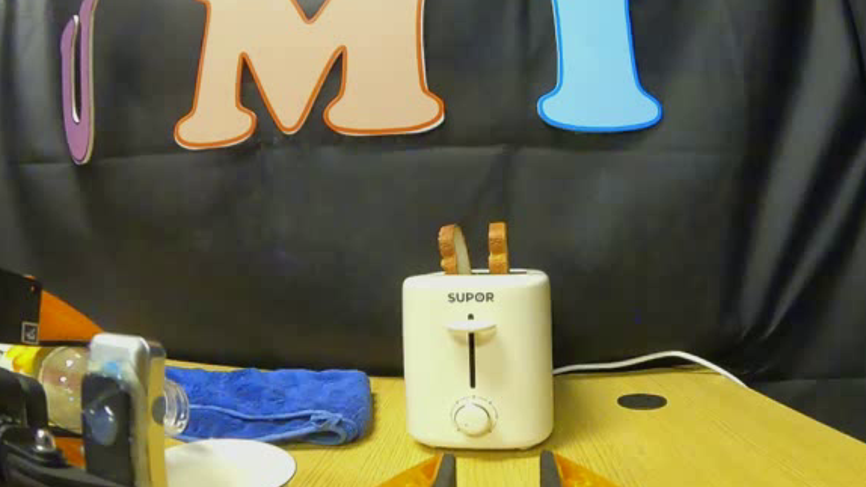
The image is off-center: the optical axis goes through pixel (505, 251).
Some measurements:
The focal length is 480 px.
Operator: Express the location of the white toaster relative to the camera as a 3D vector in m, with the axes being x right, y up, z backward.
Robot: (-0.020, -0.122, -0.386)
